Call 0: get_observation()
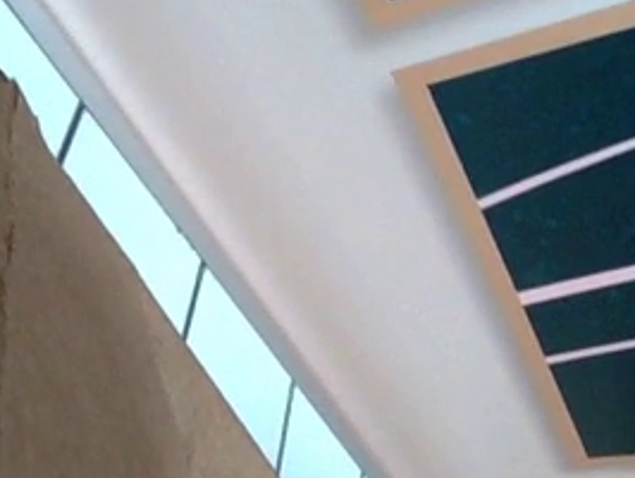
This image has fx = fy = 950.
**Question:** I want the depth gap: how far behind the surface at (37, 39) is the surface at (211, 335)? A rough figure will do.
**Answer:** 77 mm

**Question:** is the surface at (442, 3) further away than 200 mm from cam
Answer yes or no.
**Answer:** yes

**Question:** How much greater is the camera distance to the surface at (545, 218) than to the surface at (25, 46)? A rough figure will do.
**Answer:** 111 mm

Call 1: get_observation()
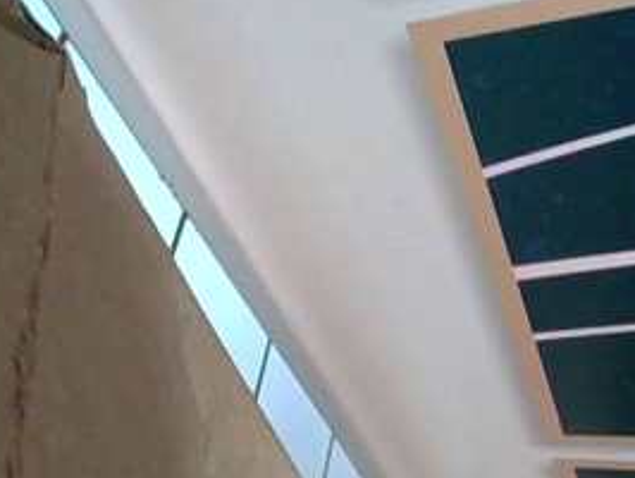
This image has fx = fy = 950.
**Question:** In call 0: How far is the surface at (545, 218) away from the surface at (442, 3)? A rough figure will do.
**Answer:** 124 mm

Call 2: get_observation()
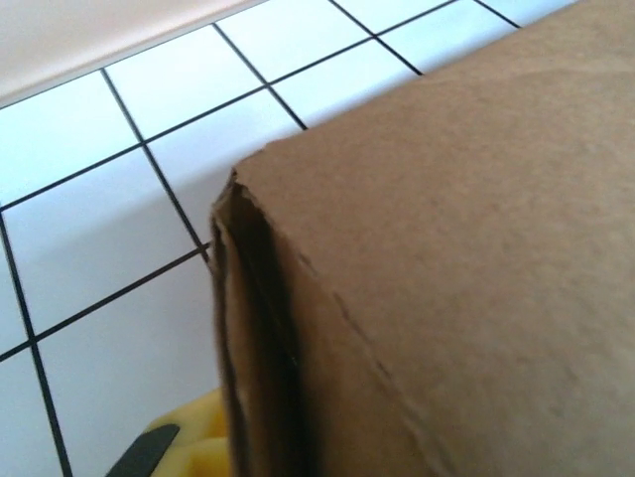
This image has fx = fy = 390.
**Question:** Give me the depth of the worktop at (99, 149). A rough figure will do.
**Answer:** 272 mm

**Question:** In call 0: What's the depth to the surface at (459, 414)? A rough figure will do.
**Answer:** 581 mm

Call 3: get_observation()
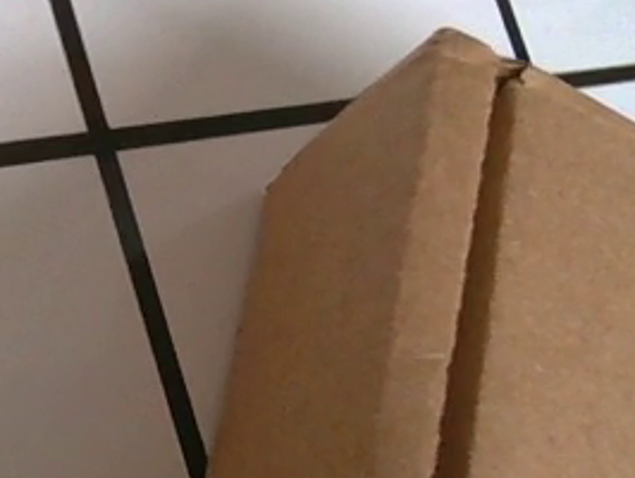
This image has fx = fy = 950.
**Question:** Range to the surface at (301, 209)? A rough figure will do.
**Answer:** 143 mm

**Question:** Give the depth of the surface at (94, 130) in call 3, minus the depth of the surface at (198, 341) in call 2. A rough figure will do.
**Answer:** -54 mm

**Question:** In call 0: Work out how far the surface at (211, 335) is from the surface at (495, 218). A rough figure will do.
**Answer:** 140 mm

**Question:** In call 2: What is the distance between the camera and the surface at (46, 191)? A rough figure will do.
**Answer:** 257 mm

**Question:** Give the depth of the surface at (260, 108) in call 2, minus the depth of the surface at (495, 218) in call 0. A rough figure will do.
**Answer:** -171 mm

